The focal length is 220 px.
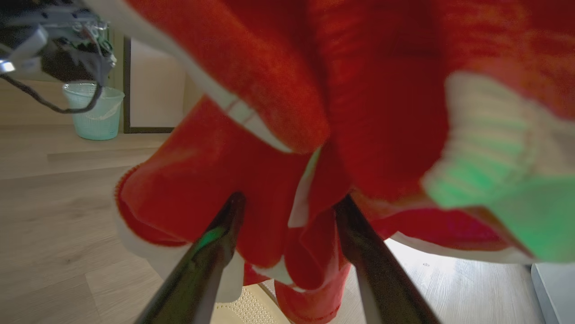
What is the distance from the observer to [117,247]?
63.2 cm

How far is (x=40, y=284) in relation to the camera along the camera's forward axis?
479mm

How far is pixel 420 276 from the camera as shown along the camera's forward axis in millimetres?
910

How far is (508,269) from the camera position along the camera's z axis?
1137 mm
